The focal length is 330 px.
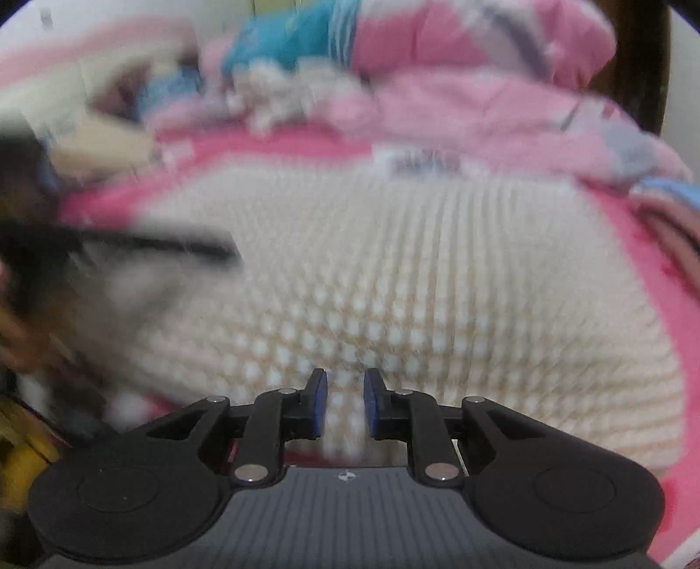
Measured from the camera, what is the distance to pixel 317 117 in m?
0.583

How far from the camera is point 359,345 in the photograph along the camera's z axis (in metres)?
0.160

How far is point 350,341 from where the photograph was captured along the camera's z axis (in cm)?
16.1

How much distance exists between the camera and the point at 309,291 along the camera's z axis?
0.589ft

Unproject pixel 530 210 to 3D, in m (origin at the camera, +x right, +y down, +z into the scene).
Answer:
(0.148, -0.074, 0.228)

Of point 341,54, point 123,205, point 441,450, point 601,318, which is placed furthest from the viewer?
point 341,54

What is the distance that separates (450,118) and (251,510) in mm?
617

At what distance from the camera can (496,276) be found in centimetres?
17.4

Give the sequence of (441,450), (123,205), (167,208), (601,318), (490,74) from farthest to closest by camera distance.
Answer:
(490,74), (123,205), (167,208), (601,318), (441,450)

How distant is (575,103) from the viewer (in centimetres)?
44.8

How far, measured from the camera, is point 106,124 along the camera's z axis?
0.533 metres

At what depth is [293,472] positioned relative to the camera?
0.057 meters

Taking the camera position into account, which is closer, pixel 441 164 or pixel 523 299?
pixel 523 299

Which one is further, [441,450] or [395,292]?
[395,292]

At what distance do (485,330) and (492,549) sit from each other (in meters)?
0.131

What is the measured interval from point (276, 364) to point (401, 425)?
0.287ft

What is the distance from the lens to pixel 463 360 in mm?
150

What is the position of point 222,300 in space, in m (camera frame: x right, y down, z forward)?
(-0.074, -0.002, 0.182)

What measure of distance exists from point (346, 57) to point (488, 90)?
14.83 inches

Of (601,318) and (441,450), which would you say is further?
(601,318)

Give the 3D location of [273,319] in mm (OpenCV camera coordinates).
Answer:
(-40, 9, 171)

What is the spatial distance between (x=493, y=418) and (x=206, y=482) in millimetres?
71

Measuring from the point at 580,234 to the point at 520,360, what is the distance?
143 millimetres
